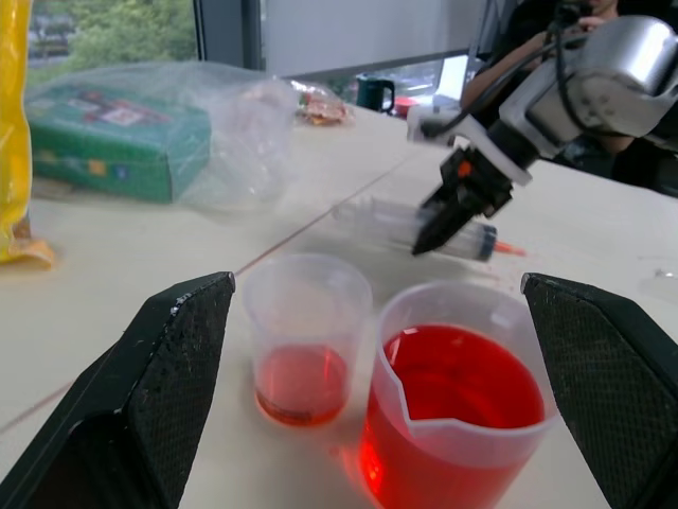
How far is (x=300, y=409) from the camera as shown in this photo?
0.247m

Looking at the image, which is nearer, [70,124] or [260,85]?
[70,124]

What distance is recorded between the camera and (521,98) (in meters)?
0.318

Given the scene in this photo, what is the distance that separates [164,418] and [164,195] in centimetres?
41.7

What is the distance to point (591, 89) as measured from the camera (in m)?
0.281

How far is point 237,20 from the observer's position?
0.997m

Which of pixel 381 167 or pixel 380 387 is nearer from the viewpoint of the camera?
pixel 380 387

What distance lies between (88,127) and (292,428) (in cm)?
36.8

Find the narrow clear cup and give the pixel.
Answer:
(308, 337)

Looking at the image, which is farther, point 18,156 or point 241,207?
point 241,207

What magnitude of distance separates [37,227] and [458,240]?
39.7 centimetres

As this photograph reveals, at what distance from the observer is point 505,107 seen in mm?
328

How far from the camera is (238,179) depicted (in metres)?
0.482

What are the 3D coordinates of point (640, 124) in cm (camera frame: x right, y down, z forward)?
(20.6, -8.9, 27.9)

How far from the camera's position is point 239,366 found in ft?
0.944

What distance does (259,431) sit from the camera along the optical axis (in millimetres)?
253

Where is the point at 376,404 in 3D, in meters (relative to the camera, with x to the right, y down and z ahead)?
(0.019, 0.069, 0.194)
